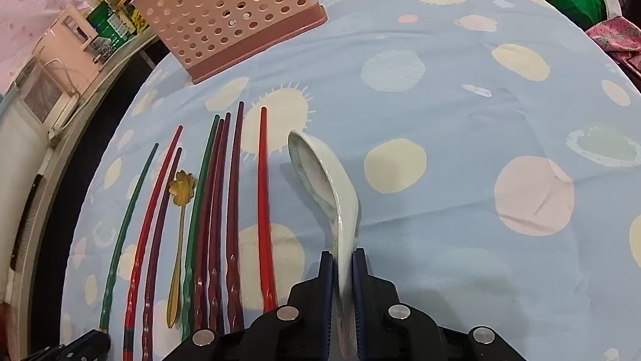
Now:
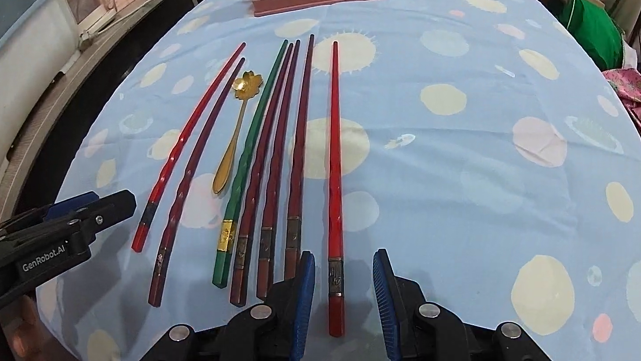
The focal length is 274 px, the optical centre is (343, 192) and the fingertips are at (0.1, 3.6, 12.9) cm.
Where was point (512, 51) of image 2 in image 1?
[483, 54]
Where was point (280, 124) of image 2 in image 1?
[212, 240]
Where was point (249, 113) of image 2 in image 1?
[187, 224]
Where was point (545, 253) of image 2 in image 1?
[543, 360]
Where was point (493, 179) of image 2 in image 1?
[469, 282]
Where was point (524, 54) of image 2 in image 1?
[499, 53]
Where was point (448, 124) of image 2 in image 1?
[402, 208]
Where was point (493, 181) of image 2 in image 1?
[468, 286]
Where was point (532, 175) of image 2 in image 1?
[526, 256]
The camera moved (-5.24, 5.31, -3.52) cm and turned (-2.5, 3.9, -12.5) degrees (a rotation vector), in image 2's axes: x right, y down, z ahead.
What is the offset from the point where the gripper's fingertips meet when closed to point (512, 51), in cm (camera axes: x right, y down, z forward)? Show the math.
In image 1: (483, 54)
Lens distortion: too large to triangulate
Depth by eye ≈ 20.9 cm
Right of the camera ≈ 17.0 cm
Down from the camera ≈ -14.2 cm
Offset = (right, down, depth) - fingertips = (17.0, -14.2, 20.9) - (0.1, 3.6, 12.9) = (16.9, -17.8, 8.0) cm
Would closing now pinch that exact spot? no
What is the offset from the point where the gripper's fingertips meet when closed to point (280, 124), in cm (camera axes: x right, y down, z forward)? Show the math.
In image 1: (212, 240)
Lens distortion: too large to triangulate
Depth by eye ≈ 18.6 cm
Right of the camera ≈ -4.5 cm
Down from the camera ≈ -4.8 cm
Offset = (right, down, depth) - fingertips = (-4.5, -4.8, 18.6) - (0.1, 3.6, 12.9) = (-4.6, -8.4, 5.7) cm
Would closing now pinch that exact spot? no
